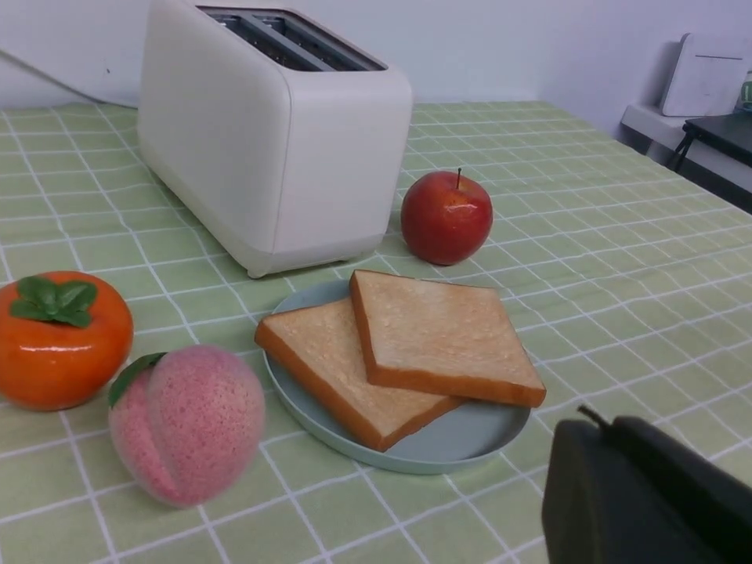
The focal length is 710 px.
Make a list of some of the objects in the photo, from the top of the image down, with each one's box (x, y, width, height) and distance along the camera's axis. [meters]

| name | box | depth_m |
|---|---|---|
| white toaster | [137, 0, 276, 278] | 0.472 |
| red apple | [401, 169, 93, 97] | 0.593 |
| bread slice | [350, 269, 196, 138] | 0.473 |
| gray plate | [266, 280, 264, 195] | 0.453 |
| bread slice | [255, 297, 210, 155] | 0.448 |
| pink peach | [110, 345, 155, 163] | 0.337 |

